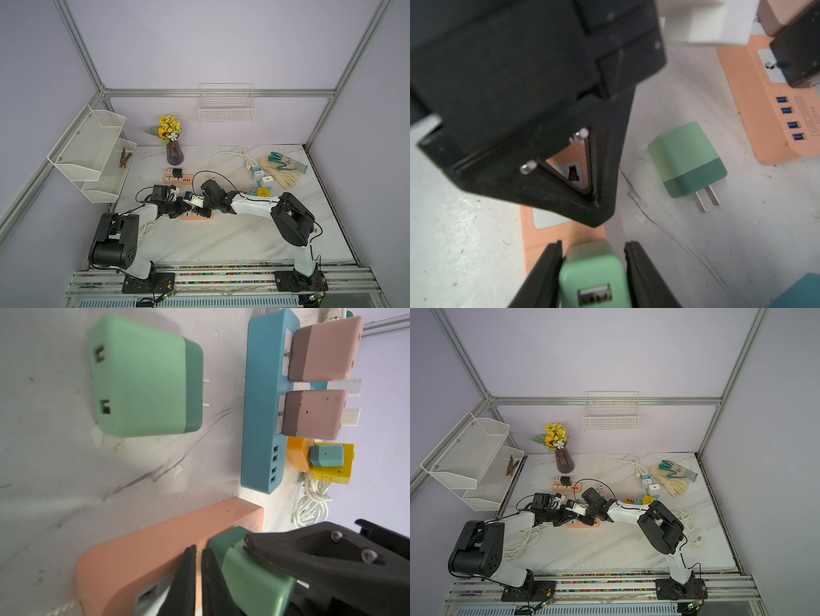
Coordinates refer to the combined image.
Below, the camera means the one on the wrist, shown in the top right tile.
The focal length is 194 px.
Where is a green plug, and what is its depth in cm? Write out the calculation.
Pixel: (592, 270)
Endpoints: (558, 280), (627, 280)
Apparent size = 627 - 558 = 69 px
Physical size ~ 2.5 cm
Distance from the camera = focal length * physical size / apparent size = 194 * 2.5 / 69 = 7.0 cm
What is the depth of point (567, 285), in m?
0.070
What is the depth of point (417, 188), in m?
0.144
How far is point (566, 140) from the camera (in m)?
0.066
